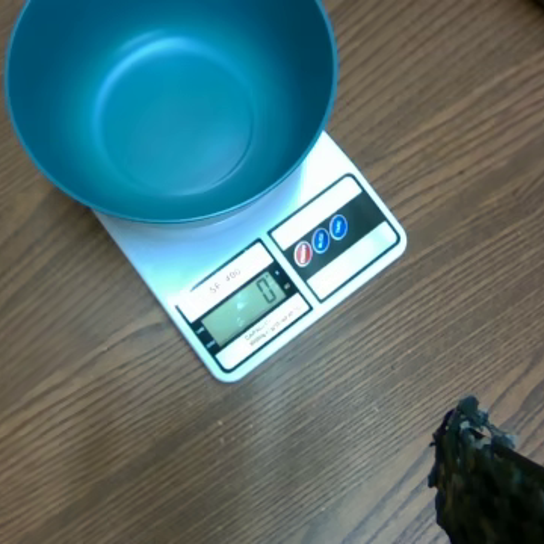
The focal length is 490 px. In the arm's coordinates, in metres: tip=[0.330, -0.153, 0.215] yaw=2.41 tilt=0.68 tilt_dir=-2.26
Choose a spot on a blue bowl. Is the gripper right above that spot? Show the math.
Blue bowl: at (171, 91)
Going straight down, the gripper lands at: (215, 402)
Error right in the picture ≈ -0.028 m
Error up in the picture ≈ 0.191 m
Picture right, in the arm's axes = (cos(yaw), sin(yaw)) = (cos(2.41), sin(2.41)) = (-0.744, 0.668)
Picture up, in the arm's axes = (-sin(yaw), cos(yaw)) = (-0.668, -0.744)
Move = error right × picture right + error up × picture up = -0.028 × (-0.744, 0.668) + 0.191 × (-0.668, -0.744) = (-0.107, -0.161) m
New position = tip + move = (0.330, -0.153) + (-0.107, -0.161) = (0.223, -0.314) m
Length of the move = √((-0.107)² + (-0.161)²) = 0.193 m
Lined up (within 0.02 m)? 0.193 ≥ 0.02, so no
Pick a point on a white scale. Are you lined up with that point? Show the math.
White scale: at (250, 272)
Going straight down, the gripper lands at: (215, 402)
Error right in the picture ≈ 0.021 m
Error up in the picture ≈ 0.080 m
Picture right, in the arm's axes = (cos(yaw), sin(yaw)) = (cos(2.41), sin(2.41)) = (-0.744, 0.668)
Picture up, in the arm's axes = (-sin(yaw), cos(yaw)) = (-0.668, -0.744)
Move = error right × picture right + error up × picture up = 0.021 × (-0.744, 0.668) + 0.080 × (-0.668, -0.744) = (-0.069, -0.045) m
New position = tip + move = (0.330, -0.153) + (-0.069, -0.045) = (0.261, -0.198) m
Length of the move = √((-0.069)² + (-0.045)²) = 0.082 m
Lined up (within 0.02 m)? 0.082 ≥ 0.02, so no
